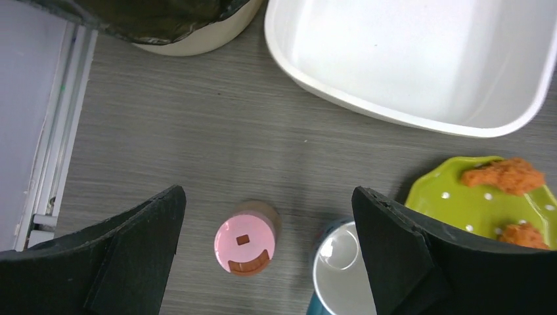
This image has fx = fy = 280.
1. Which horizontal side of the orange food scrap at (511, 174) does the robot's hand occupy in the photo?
Left
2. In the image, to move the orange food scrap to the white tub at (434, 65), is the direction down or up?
Up
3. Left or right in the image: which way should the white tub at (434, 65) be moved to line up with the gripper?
Left
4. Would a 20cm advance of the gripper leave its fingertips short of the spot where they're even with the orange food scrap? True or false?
False
